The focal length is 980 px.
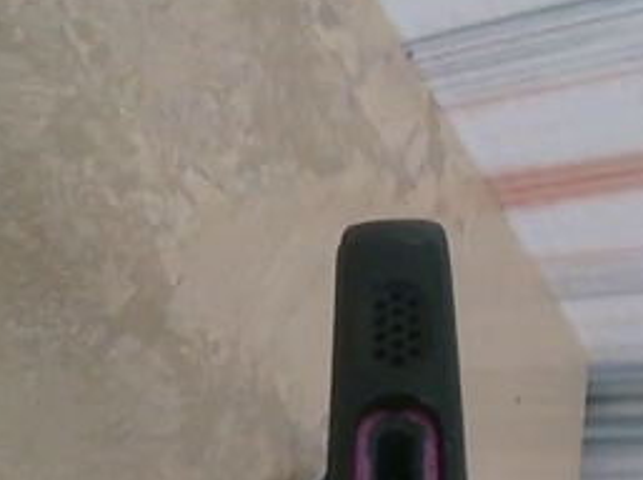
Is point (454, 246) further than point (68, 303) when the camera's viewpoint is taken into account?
Yes

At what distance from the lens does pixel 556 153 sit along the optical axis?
59.1 cm

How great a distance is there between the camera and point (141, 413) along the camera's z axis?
0.32 m

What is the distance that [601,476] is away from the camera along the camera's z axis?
0.81m

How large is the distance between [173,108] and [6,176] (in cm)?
8.4

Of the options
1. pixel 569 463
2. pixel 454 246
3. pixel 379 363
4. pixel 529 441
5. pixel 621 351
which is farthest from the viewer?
pixel 621 351

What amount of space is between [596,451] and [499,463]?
262 millimetres

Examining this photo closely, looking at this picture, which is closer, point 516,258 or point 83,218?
point 83,218

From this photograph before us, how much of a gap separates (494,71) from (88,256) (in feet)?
0.99

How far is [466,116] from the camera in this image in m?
0.58

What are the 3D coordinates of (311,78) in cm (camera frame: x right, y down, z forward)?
(-0.4, -7.0, 44.3)

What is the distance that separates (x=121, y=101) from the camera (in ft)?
1.09

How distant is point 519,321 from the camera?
2.158 feet

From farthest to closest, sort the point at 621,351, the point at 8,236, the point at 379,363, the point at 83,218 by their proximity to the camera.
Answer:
the point at 621,351 > the point at 83,218 > the point at 8,236 > the point at 379,363

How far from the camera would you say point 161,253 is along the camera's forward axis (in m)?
0.34

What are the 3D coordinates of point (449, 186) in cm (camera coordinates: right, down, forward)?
(7.4, -3.0, 57.1)

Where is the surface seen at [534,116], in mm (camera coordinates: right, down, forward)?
(123, -70, 568)

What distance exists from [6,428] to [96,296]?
54mm

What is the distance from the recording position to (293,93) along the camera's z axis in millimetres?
429

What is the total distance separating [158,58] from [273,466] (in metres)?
0.16

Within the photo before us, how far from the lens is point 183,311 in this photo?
1.137ft

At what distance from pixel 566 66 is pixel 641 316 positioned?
0.28 meters

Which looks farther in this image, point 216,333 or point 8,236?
point 216,333
